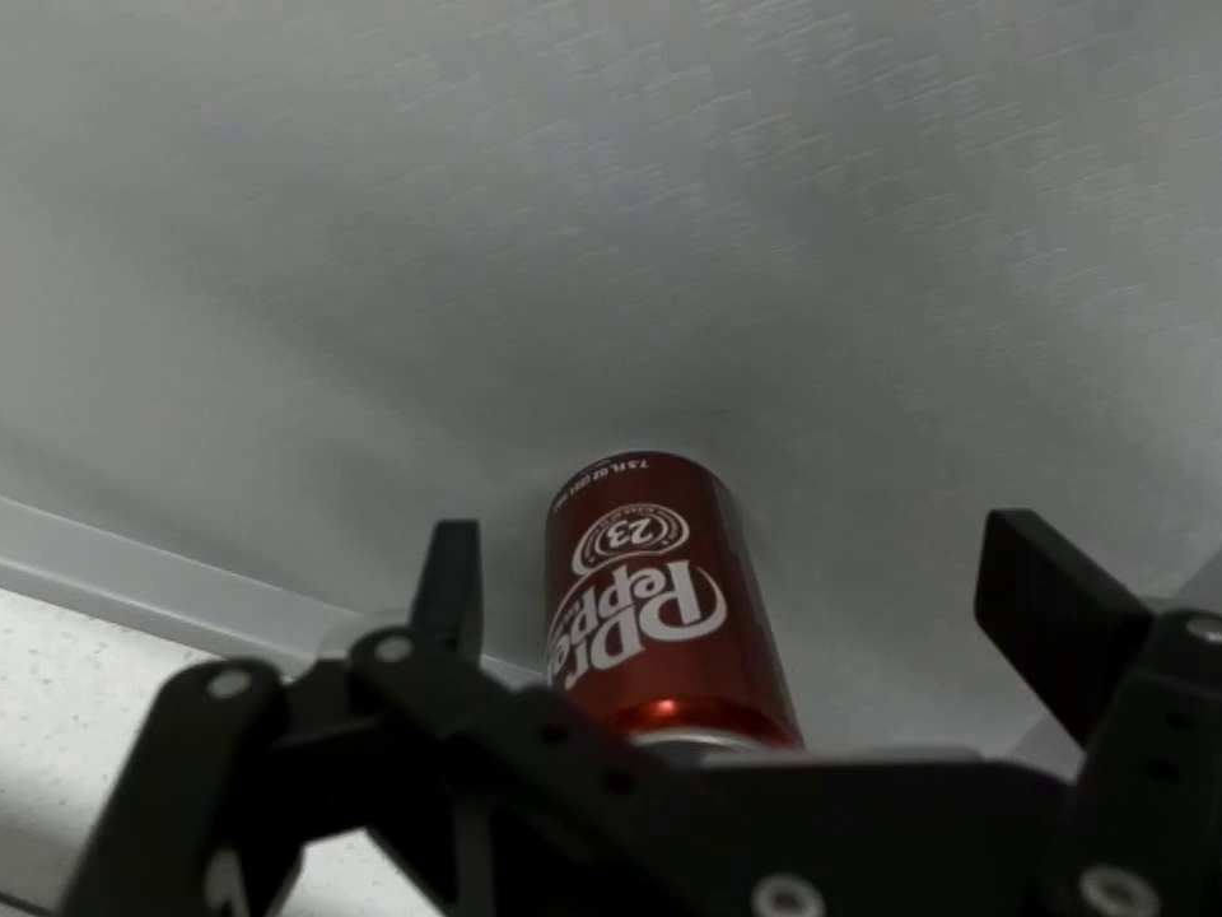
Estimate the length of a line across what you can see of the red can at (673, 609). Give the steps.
Real span ≈ 5.3 cm
Endpoints: (546, 645), (757, 586)
Apparent span = √((757 − 546)² + (645 − 586)²) = 219 px
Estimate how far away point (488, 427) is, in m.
0.263
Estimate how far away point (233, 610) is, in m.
0.289
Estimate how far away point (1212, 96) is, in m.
0.217
